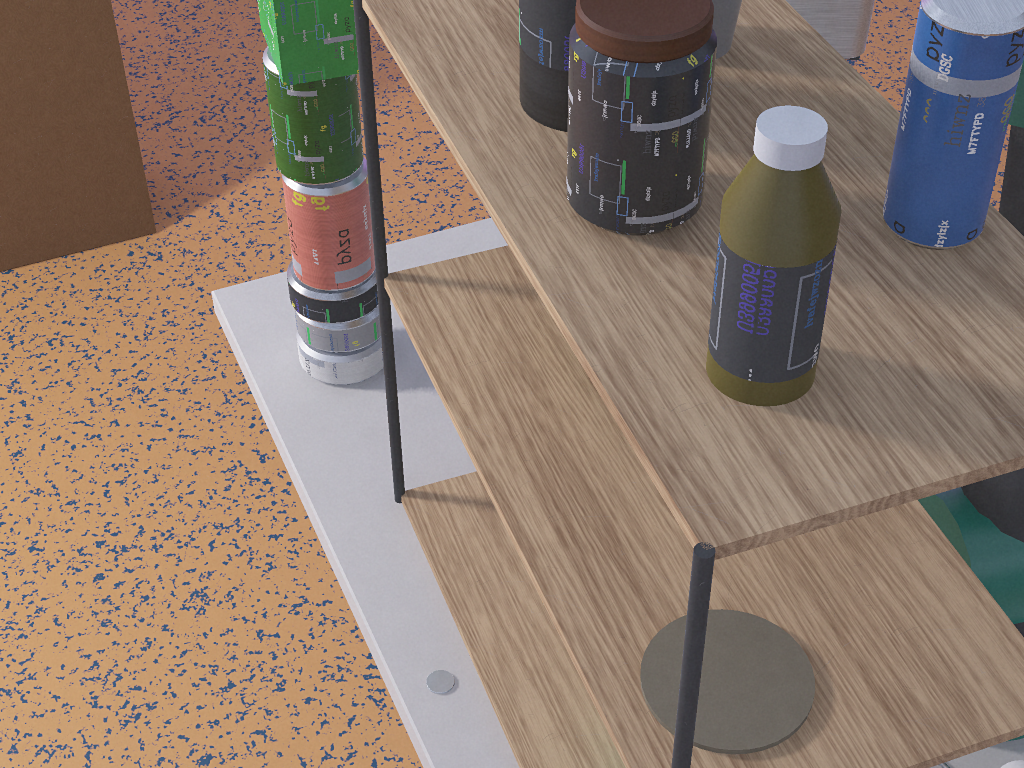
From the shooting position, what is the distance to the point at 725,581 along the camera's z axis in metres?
0.984

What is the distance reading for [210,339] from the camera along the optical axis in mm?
2848

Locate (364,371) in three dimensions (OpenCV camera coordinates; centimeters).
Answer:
(-13.5, -1.1, 147.3)

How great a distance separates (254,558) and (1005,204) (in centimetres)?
168.3

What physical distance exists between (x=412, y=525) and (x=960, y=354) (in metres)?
0.656

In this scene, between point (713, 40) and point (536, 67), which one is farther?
point (536, 67)

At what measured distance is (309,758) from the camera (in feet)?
7.215

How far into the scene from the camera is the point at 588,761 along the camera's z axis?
1167mm

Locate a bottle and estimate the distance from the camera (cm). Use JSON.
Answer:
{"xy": [774, 263], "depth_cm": 69.8}

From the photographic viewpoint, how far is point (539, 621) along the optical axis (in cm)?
126.3

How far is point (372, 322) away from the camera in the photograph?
4.755 feet

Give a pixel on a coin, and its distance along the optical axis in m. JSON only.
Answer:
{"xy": [440, 682], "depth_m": 1.229}

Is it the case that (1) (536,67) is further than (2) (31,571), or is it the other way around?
(2) (31,571)

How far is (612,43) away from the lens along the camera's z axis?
2.550 feet

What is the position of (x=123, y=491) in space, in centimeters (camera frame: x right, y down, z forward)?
(-62.2, 17.2, 257.5)

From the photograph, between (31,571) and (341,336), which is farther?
(31,571)

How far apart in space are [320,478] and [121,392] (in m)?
1.446

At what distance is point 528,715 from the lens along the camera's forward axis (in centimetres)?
119.7

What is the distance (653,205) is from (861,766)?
330mm
